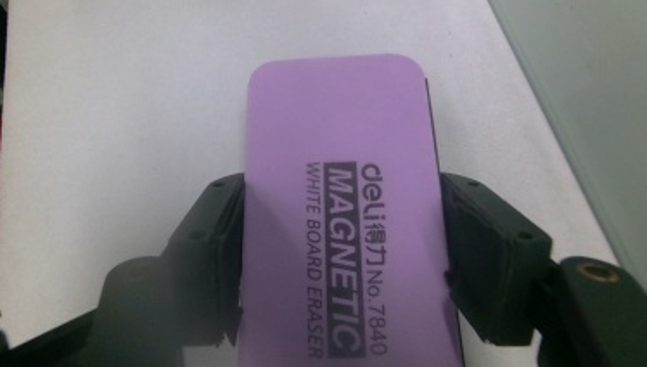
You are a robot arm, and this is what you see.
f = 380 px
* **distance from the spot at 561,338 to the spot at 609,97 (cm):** 8
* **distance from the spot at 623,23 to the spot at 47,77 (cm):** 20
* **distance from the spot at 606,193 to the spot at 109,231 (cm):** 16
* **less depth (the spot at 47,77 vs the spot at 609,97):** spot at 609,97
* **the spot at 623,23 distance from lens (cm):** 11
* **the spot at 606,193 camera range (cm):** 12
